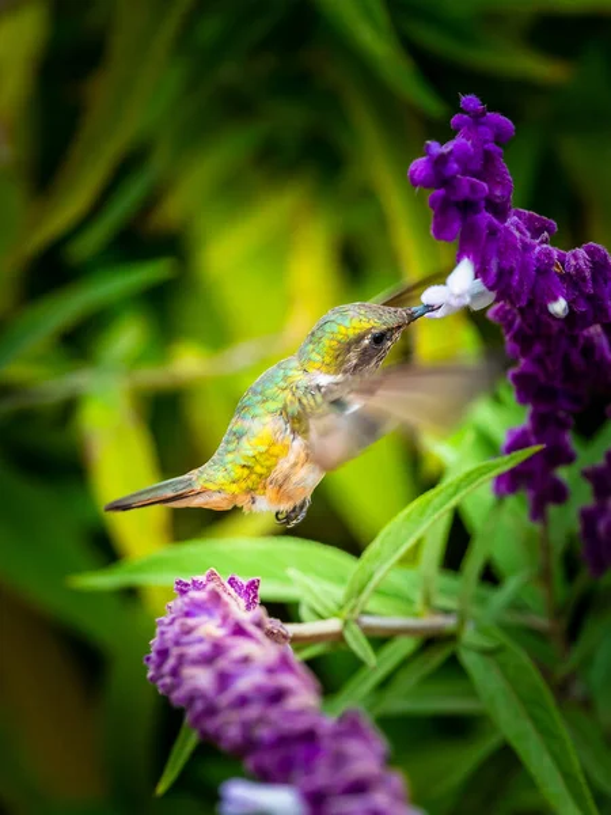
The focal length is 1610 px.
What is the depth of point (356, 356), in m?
0.312
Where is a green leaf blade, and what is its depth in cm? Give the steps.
Location: (417, 527)
Edges: (344, 596), (539, 447)
Size in pixels = sqrt((539 - 344)**2 + (596 - 447)**2) = 245 px
Real size ~ 4.8 cm
Depth = focal length * real size / size in pixels = 1610 * 4.8 / 245 = 31.5 cm
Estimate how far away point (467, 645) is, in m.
0.346
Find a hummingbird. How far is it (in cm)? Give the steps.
Location: (317, 414)
Edges: (107, 510), (436, 306)
Size in pixels = sqrt((436 - 107)**2 + (510 - 306)**2) = 387 px
Real size ~ 7.6 cm
Depth = focal length * real size / size in pixels = 1610 * 7.6 / 387 = 31.6 cm
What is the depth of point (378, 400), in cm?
29.3
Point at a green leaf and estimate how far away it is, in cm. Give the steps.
Location: (227, 561)
Edges: (72, 580), (352, 558)
Size in pixels = sqrt((352 - 72)**2 + (580 - 558)**2) = 281 px
Real size ~ 6.4 cm
Depth = focal length * real size / size in pixels = 1610 * 6.4 / 281 = 36.7 cm
